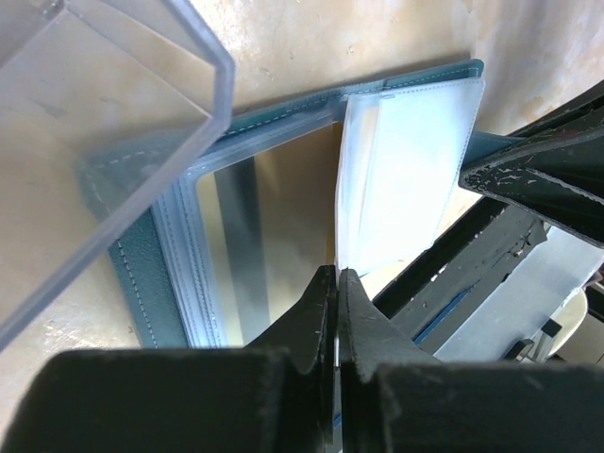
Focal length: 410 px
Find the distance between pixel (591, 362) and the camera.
369.2cm
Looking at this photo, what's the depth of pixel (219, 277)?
14.8cm
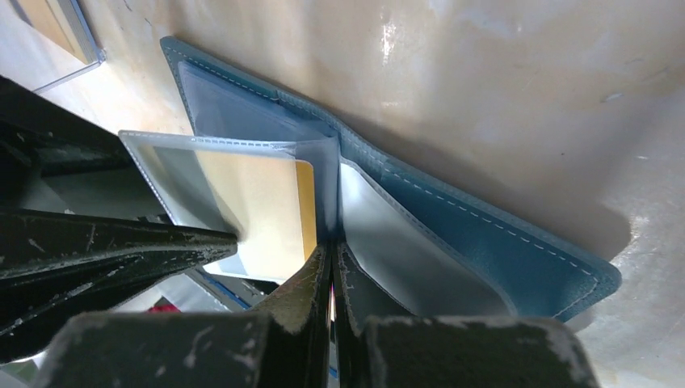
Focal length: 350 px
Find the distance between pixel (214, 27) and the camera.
11.2cm
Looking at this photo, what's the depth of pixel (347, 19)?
8.1cm
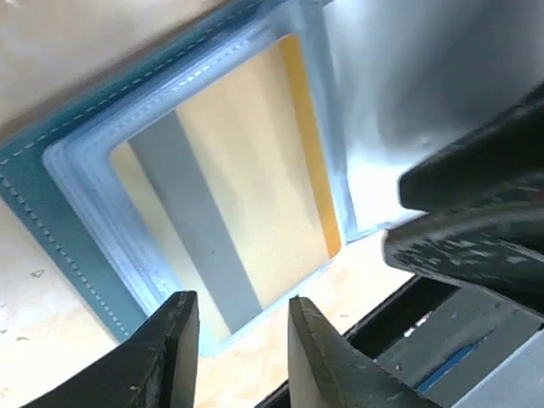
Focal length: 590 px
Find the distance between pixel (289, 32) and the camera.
14.5cm
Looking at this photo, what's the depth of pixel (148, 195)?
14.4cm
